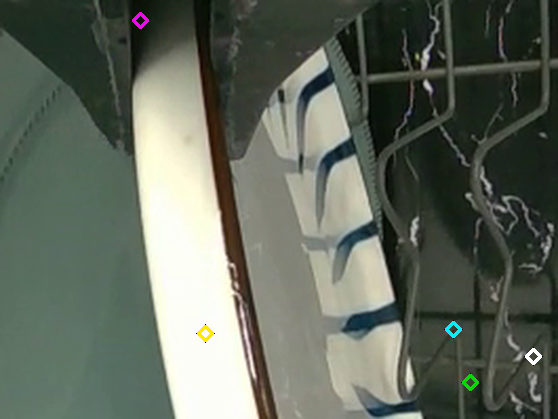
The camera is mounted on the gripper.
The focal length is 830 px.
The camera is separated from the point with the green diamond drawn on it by 34.9cm.
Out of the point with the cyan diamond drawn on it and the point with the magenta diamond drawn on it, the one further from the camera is the point with the cyan diamond drawn on it.
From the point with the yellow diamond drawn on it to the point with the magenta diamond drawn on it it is 4.2cm.
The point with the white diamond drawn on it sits 33.7cm from the camera.
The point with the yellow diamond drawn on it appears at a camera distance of 9.9cm.
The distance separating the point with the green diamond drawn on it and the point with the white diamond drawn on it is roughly 2.8cm.
